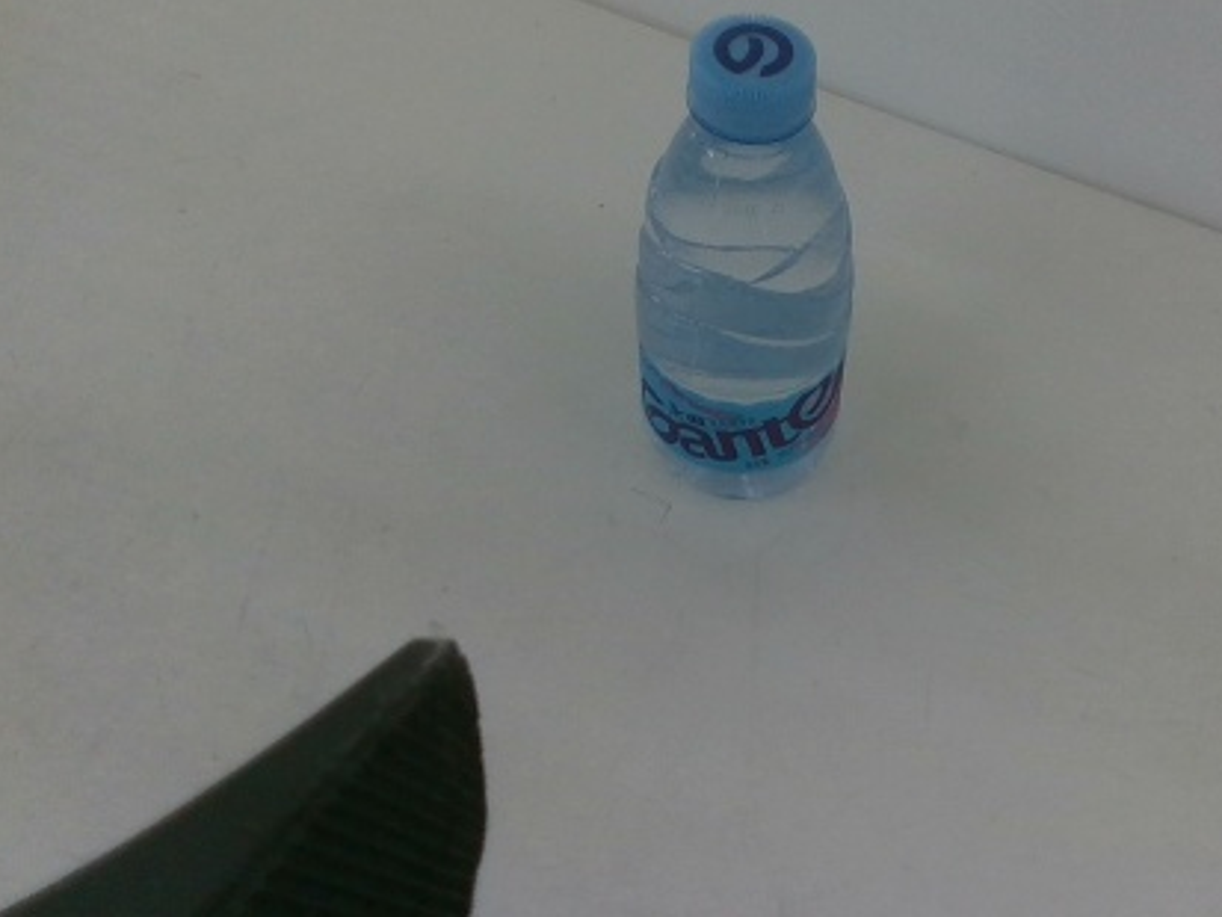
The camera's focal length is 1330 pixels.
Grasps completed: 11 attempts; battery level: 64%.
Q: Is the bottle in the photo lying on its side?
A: No, it is upright.
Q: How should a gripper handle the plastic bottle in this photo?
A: Grasp it gently around the body so that the thin plastic is not crushed.
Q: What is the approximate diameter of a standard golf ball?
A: Approximately 43 millimetres.
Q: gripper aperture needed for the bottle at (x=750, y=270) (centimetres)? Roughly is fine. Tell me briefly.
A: Looks like 6cm.
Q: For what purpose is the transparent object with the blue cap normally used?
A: Holding drinking water.
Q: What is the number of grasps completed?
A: 11 attempts.
